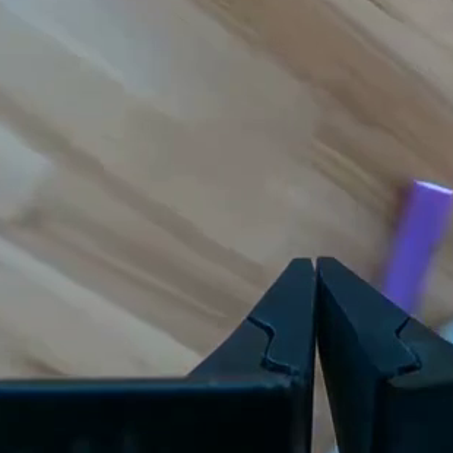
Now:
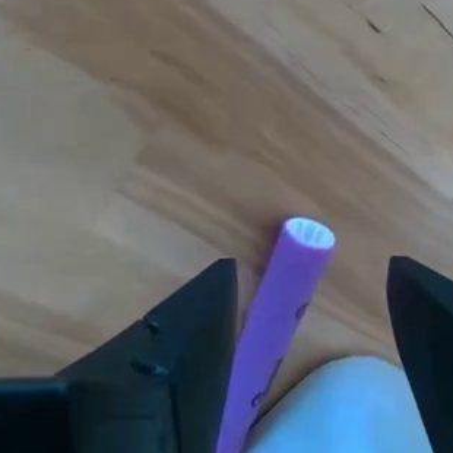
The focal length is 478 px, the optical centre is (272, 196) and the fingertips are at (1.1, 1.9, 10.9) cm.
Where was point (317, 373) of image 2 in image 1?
[444, 327]
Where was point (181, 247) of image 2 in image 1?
[339, 204]
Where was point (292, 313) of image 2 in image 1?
[424, 260]
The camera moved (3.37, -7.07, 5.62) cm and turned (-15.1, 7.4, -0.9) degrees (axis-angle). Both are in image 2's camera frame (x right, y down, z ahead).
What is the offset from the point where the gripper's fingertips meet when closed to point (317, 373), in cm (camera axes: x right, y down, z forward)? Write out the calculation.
Match in image 1: (444, 327)
Lens distortion: small
Corrected for the turn = (444, 327) rotated by (15.1, -7.4, 0.9) degrees = (371, 197)
Disparity in y = 197 - 373 = -176 px
Pixels from centre = 197 - 196 = 1 px
Depth = (focal length * move down - pixels from centre * move ahead) / disparity = (478 * (-7.07) - 1 * 5.62) / (-176) = (-3379.46 - 5.62) / (-176) = -3385.08 / (-176) = 19.2 cm
Right of the camera = (x - centre x) * depth / focal length = (317 - 272) * 19.2 / 478 = 1.8 cm
Down from the camera = (y - centre y) * depth / focal length = (373 - 196) * 19.2 / 478 = 7.1 cm
From the fingertips = (right, down, depth) - fingertips = (1.8, 7.1, 19.2) - (1.1, 1.9, 10.9) = (0.7, 5.2, 8.3) cm
Would closing now pinch that exact spot? no
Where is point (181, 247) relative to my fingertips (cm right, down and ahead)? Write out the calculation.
Match in image 1: (339, 204)
Lens distortion: small
Corrected for the turn = (339, 204) rotated by (15.1, -7.4, 0.9) degrees = (278, 77)
Disparity in y = 77 - 247 = -170 px
Pixels from centre = 77 - 196 = -119 px
Depth = (focal length * move down - pixels from centre * move ahead) / disparity = (478 * (-7.07) - (-119) * 5.62) / (-170) = (-3379.46 - (-668.78)) / (-170) = -2710.68 / (-170) = 15.9 cm
Right of the camera = (x - centre x) * depth / focal length = (181 - 272) * 15.9 / 478 = -3.0 cm
Down from the camera = (y - centre y) * depth / focal length = (247 - 196) * 15.9 / 478 = 1.7 cm
From the fingertips = (right, down, depth) - fingertips = (-3.0, 1.7, 15.9) - (1.1, 1.9, 10.9) = (-4.1, -0.2, 5.0) cm
Would closing now pinch that exact spot? no
